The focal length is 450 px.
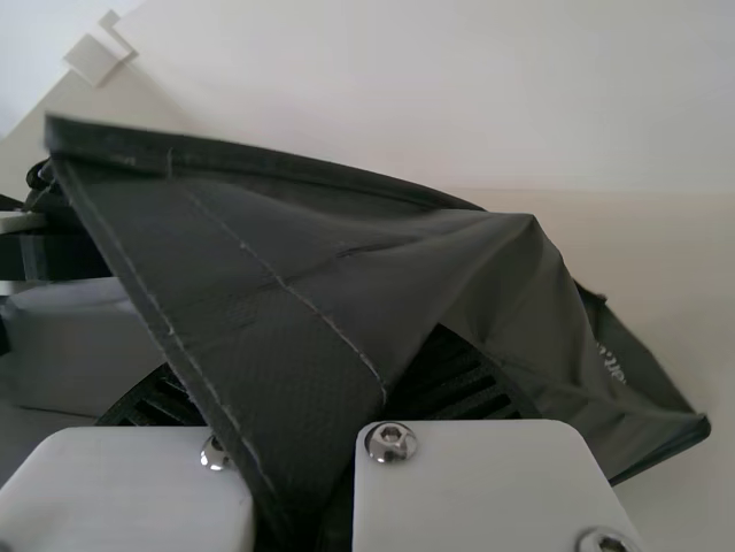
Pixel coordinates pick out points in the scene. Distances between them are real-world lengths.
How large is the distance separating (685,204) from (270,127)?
23.58 inches

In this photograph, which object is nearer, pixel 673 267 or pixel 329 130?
pixel 673 267

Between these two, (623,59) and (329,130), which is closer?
(623,59)

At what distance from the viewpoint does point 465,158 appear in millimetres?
584

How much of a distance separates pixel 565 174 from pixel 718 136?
152 mm

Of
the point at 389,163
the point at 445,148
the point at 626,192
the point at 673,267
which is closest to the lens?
the point at 673,267

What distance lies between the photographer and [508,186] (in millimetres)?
595

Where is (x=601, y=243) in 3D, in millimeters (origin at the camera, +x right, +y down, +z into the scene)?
(256, -35, 494)

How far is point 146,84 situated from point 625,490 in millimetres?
912

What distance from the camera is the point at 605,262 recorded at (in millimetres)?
479

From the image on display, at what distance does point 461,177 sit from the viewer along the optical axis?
2.055 feet

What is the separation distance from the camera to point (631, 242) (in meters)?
0.476

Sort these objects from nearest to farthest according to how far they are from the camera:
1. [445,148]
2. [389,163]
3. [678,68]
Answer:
[678,68]
[445,148]
[389,163]

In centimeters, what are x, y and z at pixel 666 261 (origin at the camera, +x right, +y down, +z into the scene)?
(29.7, -1.4, 44.5)

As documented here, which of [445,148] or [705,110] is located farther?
[445,148]

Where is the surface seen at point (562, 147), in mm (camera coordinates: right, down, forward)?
(212, -140, 492)

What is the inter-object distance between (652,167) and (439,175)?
0.269 m

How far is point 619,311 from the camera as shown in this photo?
0.443 metres

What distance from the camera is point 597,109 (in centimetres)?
42.9

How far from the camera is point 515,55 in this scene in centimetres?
42.1

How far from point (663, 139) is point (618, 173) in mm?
64

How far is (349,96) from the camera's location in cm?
58.7

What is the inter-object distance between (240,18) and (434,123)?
0.903ft
